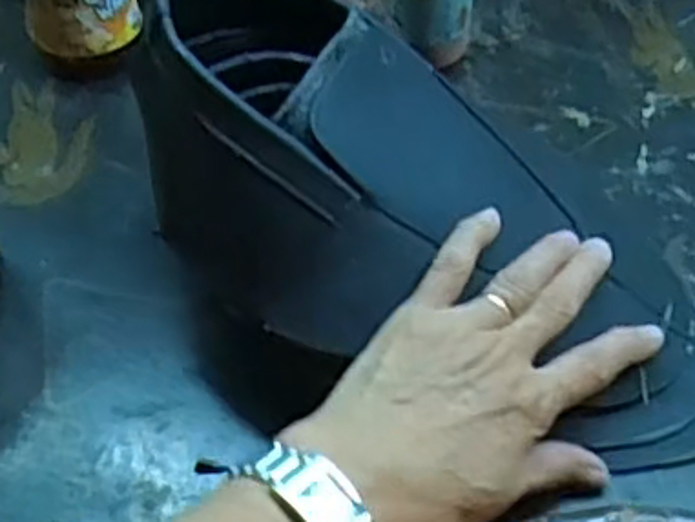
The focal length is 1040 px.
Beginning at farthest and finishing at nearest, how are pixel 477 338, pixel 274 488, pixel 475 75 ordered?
pixel 475 75 > pixel 477 338 > pixel 274 488

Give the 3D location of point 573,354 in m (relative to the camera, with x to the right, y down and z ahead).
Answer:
(0.096, 0.040, 0.437)

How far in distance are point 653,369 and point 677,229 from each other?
11.0cm

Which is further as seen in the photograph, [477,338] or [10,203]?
[10,203]

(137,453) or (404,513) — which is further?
(137,453)

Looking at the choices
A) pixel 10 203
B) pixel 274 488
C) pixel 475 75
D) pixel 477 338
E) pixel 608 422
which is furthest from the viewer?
pixel 475 75

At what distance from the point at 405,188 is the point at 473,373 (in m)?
0.08

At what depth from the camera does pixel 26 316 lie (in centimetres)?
51.2

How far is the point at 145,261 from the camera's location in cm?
53.0

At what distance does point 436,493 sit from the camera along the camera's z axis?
14.82 inches

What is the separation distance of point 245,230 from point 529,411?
0.447 ft

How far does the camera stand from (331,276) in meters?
0.43

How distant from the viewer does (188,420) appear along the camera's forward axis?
470mm

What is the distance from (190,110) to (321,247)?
0.08 metres

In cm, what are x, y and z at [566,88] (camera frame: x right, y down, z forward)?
(13.3, -10.5, 62.8)

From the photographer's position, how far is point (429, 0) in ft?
1.95

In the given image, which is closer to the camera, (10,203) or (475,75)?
(10,203)

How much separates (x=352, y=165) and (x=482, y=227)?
62mm

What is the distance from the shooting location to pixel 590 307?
17.90 inches

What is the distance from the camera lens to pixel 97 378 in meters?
0.49

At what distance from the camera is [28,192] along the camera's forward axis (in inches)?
22.31

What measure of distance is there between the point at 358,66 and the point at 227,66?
6.5 centimetres

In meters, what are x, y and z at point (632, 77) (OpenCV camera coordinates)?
(0.176, -0.113, 0.634)
